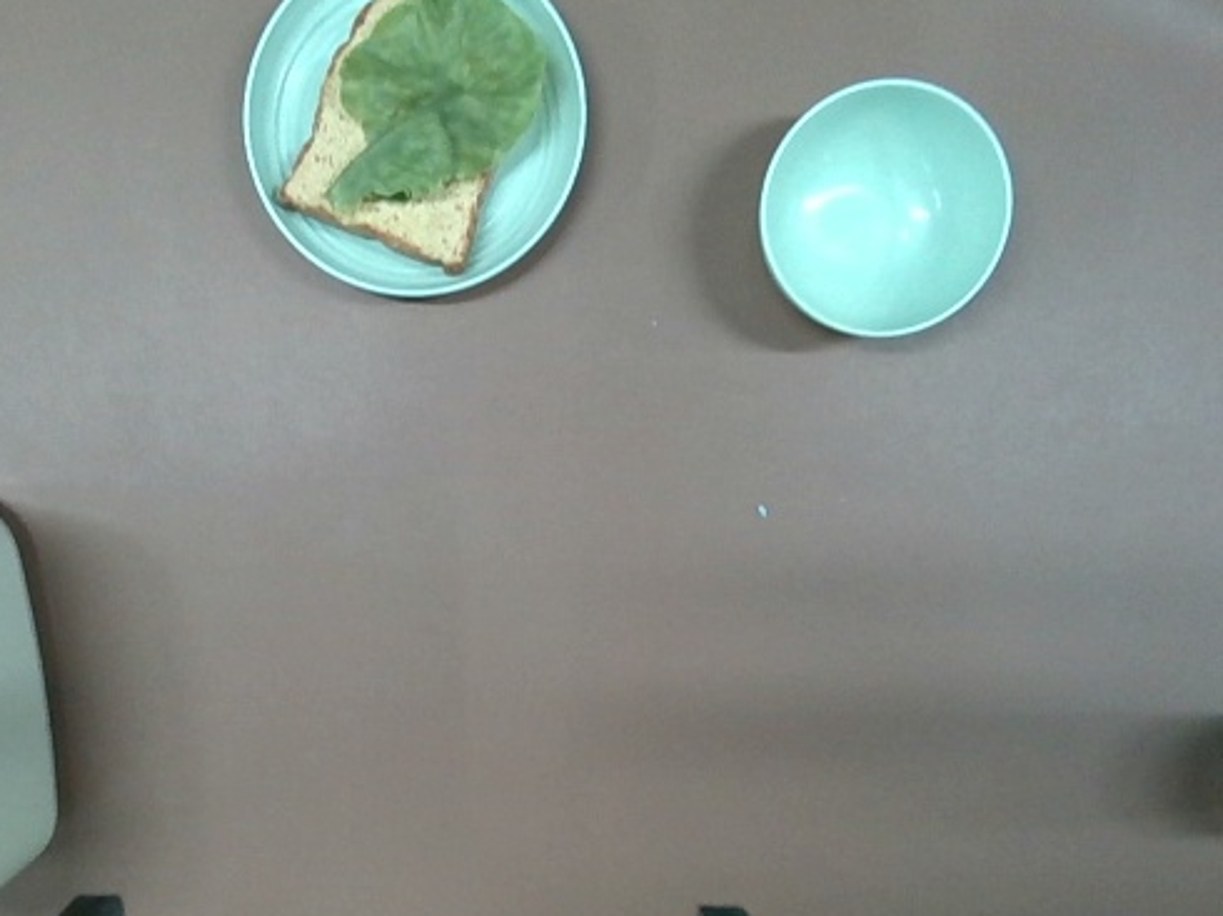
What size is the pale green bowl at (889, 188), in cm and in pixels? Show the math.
Real size ≈ 13.6 cm
Edges: (776, 153), (997, 264)
Apparent size = √((997 - 776)² + (264 - 153)²) = 247 px
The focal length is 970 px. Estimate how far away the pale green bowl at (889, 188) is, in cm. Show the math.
Distance from the camera = focal length × real size / apparent size = 970 × 13.6 / 247 = 53.4 cm
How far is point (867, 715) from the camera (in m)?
0.614
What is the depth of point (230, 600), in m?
0.625
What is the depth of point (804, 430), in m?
0.591
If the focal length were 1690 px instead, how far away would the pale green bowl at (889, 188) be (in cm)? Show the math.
Distance from the camera = focal length × real size / apparent size = 1690 × 13.6 / 247 = 93.1 cm
